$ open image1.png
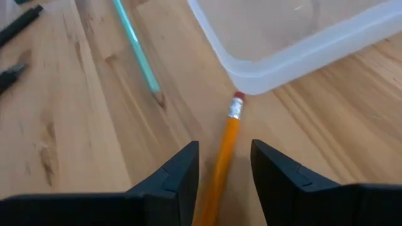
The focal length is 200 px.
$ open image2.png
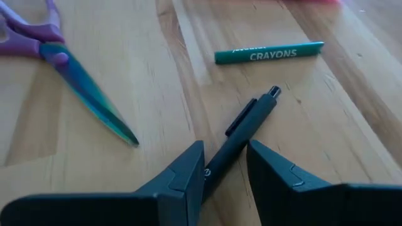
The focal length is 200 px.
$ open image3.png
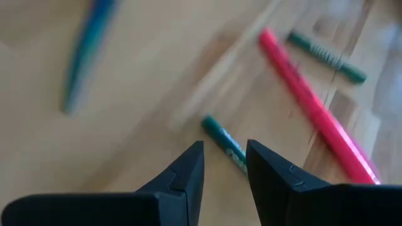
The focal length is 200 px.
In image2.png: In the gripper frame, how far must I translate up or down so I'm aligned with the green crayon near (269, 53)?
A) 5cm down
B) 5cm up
B) 5cm up
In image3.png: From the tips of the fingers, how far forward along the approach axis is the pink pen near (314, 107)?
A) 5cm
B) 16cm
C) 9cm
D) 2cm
A) 5cm
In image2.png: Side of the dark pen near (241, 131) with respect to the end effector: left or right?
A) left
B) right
B) right
